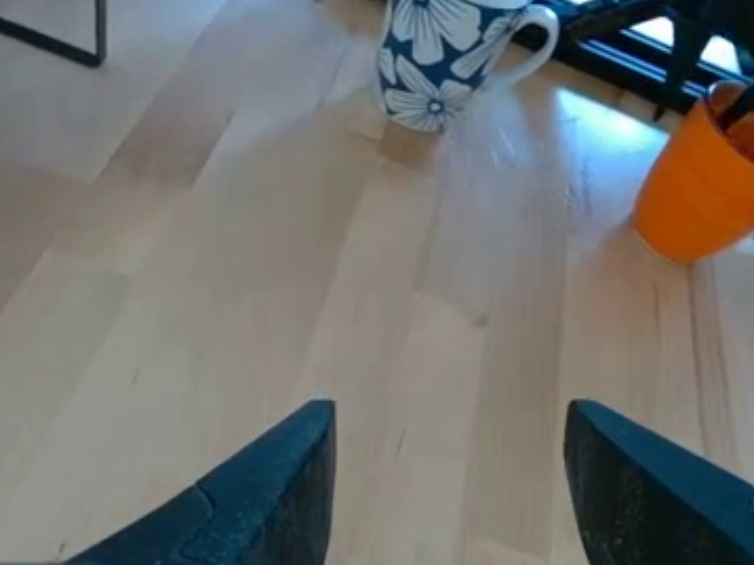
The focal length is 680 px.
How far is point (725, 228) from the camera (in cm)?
45.8
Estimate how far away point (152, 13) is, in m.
0.476
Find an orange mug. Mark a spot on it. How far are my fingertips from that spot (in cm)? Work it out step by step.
Where the fingertips would meet: pixel (448, 425), depth ≈ 11.0 cm
Orange mug: pixel (727, 176), depth ≈ 42.8 cm
Ahead = object depth - fingertip depth = 42.8 - 11.0 = 31.8 cm
Right of the fingertips ≈ 20.6 cm
Down from the fingertips ≈ -10.1 cm
Straight-line distance = sqrt(ahead^2 + right^2 + down^2) = sqrt(31.8^2 + 20.6^2 + (-10.1)^2) = 39.2 cm
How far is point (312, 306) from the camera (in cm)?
37.5
